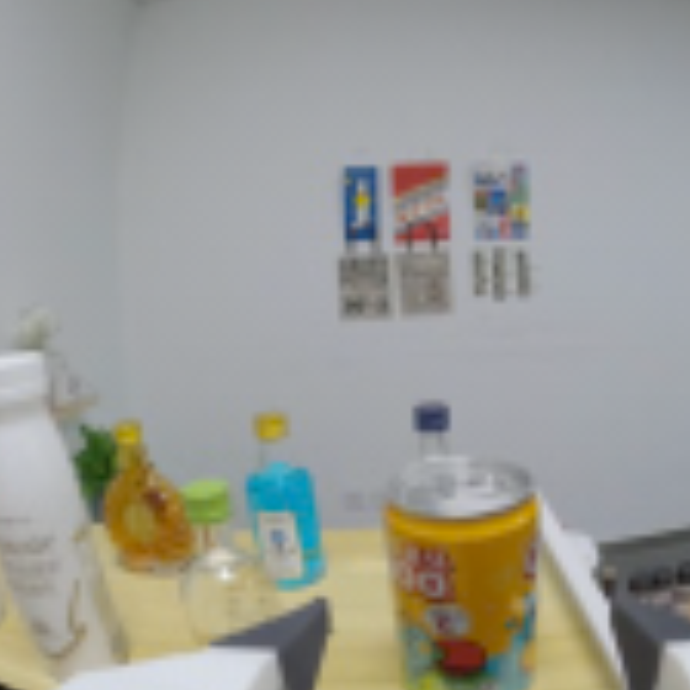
Query: Assess if the surface at <212, 434> is at a larger distance from the camera than the yellow can seen at <465, 582>. (yes/no)
Result: yes
Query: Assess if the surface at <58, 304> is at a larger distance from the camera than the surface at <366, 520>. (yes/no)
Result: no
Query: Assess if the surface at <477, 428> is at a larger distance from the camera than the surface at <532, 631>. (yes/no)
Result: yes
Query: What's the camera's distance to the surface at <606, 483>?
Result: 1.97 m
Query: Please determine how far apart the yellow can seen at <465, 582> and the surface at <366, 520> are.
Result: 2.01 m
